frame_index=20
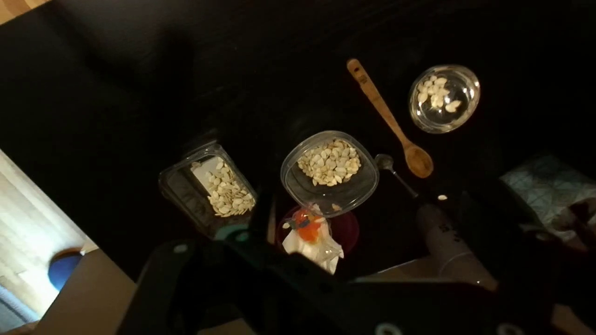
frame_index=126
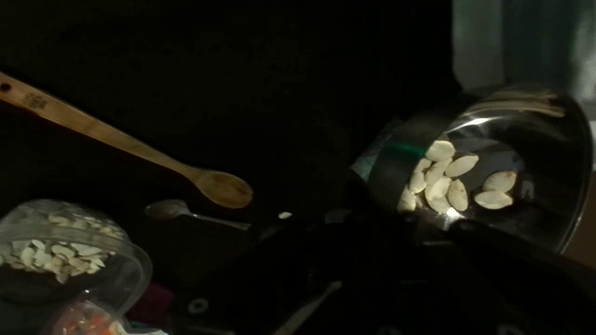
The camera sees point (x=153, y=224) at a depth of 45 cm.
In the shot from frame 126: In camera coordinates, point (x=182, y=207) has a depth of 45 cm.
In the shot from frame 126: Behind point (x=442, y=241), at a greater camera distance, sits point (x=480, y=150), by 9 cm.
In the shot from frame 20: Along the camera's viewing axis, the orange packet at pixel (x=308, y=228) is 73 cm out.
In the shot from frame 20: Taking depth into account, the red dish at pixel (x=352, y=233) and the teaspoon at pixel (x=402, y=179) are 17 cm apart.
